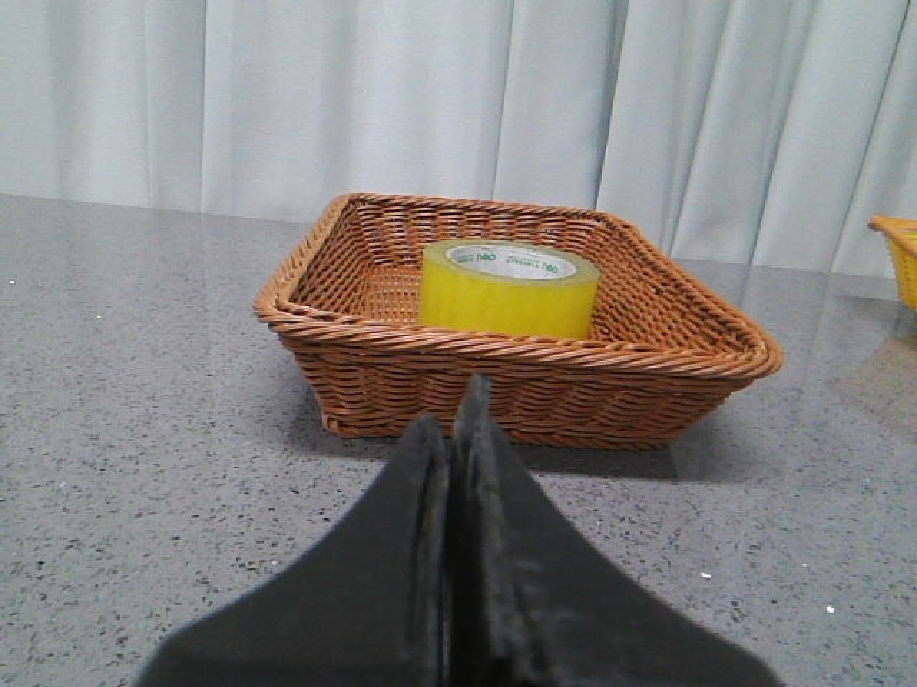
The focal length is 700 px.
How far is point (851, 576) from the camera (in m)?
0.276
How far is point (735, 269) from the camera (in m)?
0.773
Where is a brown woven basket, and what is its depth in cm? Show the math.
Pixel: (364, 365)
Opposite edges: (255, 310), (766, 334)
Size in the image = √((766 - 255)² + (334 - 310)²) = 512 px
Actual size ≈ 23.8 cm
Depth = focal length · actual size / size in the image = 700 · 23.8 / 512 = 32.5 cm
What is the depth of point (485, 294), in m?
0.390
